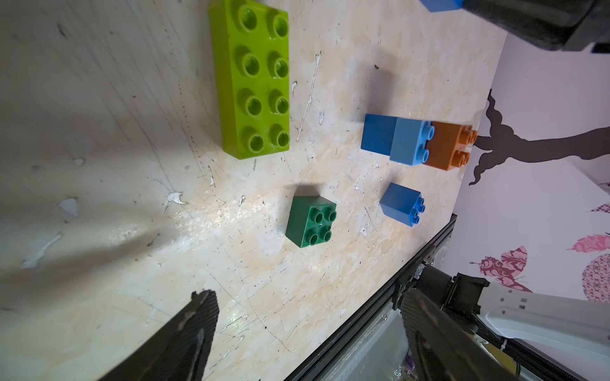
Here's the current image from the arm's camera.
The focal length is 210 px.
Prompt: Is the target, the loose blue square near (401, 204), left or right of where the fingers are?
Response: Right

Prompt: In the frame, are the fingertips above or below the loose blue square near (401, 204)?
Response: Below

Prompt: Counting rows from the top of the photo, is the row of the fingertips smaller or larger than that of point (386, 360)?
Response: Smaller

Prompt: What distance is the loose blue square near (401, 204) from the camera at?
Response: 10.1 inches

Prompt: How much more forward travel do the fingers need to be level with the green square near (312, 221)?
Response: 2.5 inches

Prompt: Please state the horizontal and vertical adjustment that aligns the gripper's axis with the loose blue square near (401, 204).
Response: 4.5 inches right; 2.0 inches down

